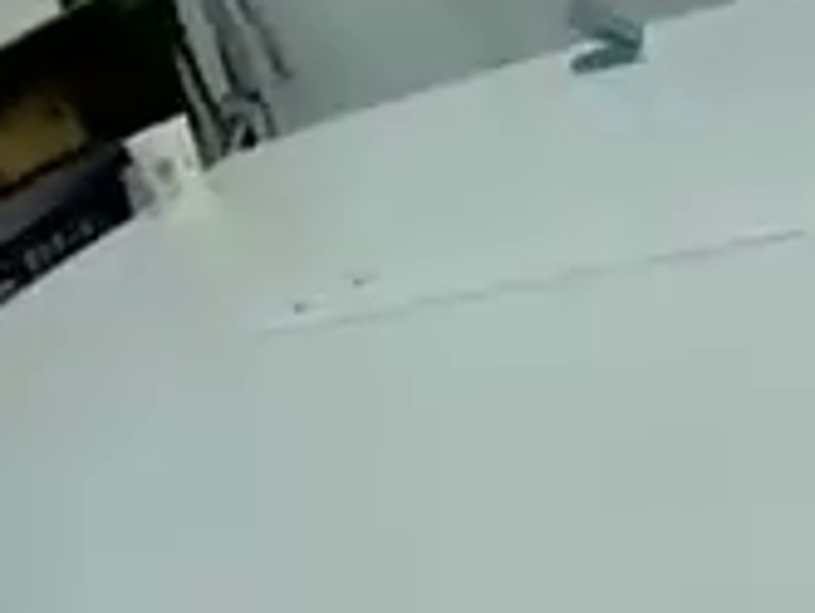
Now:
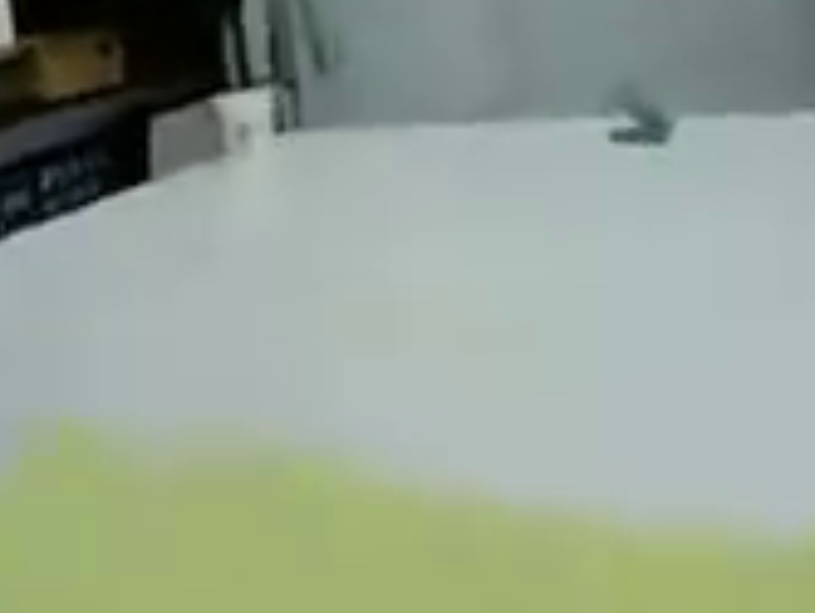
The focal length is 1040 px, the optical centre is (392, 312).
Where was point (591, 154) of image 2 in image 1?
[567, 89]
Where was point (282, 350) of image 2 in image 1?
[159, 473]
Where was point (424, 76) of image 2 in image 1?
[391, 55]
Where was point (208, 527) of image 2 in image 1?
out of view
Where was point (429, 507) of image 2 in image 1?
out of view
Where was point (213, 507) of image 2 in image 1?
out of view
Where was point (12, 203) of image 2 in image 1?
out of view
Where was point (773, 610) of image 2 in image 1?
out of view
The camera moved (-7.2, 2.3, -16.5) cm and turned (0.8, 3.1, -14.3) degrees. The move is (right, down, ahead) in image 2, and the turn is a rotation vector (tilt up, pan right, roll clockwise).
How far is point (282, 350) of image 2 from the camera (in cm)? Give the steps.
Match in image 1: (159, 473)
Lens distortion: small
With the camera's turn undone = (159, 473) rotated by (-0.8, -3.1, 14.3) degrees = (64, 420)
Shift in x = 64 - 282 = -218 px
Pixels from centre = 64 - 392 = -328 px
Depth = (focal length * move right - pixels from centre * move ahead) / shift = (1040 * (-7.2) - (-328) * (-16.5)) / (-218) = (-7488 - 5412) / (-218) = -12900 / (-218) = 59.2 cm
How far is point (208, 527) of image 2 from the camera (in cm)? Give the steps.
Match in image 1: out of view, so can't triangulate
Depth by eye ≈ 38.9 cm
